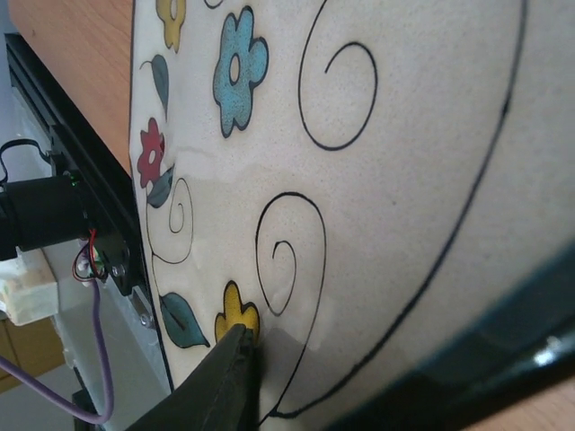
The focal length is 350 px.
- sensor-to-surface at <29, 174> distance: 51 cm.
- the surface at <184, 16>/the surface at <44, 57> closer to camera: The surface at <184, 16>.
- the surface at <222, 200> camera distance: 14 cm.
